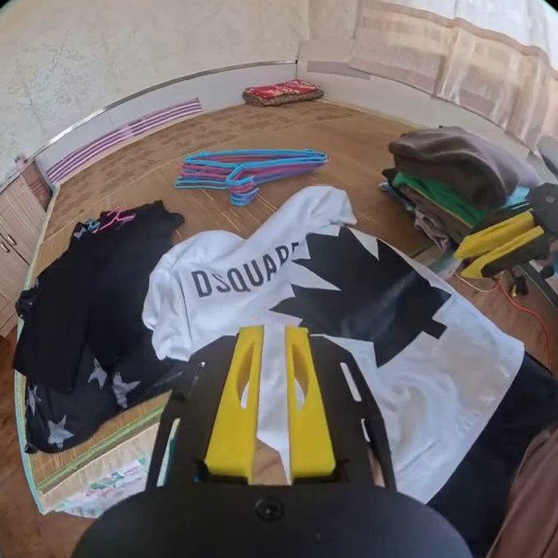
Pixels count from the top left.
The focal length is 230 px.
the depth at the spot at (328, 276)?
Answer: Approx. 42.1 cm
Check if the spot at (482, 377) is closer to camera than the spot at (403, 327). (yes/no)
Answer: Yes
How far back from the lens is the spot at (114, 303)?
Answer: Approx. 41.4 cm
Which of the two, the spot at (223, 218) or the spot at (359, 460), is further from the camera?
Answer: The spot at (223, 218)
